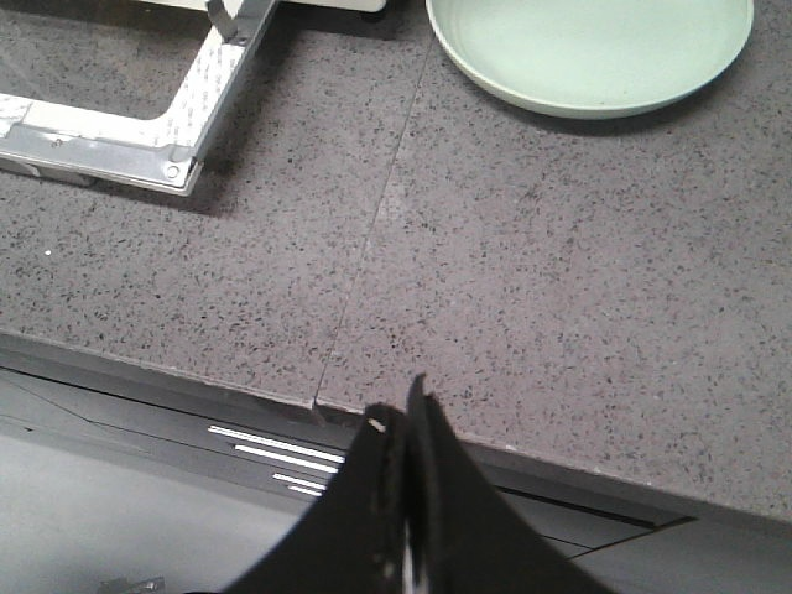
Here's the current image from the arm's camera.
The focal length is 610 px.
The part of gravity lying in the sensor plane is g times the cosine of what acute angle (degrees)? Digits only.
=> 64
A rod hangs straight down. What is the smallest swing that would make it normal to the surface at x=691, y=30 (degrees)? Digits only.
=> 18
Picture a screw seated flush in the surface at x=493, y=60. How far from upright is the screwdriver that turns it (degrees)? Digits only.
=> 6
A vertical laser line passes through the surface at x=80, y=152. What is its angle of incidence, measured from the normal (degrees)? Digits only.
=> 2
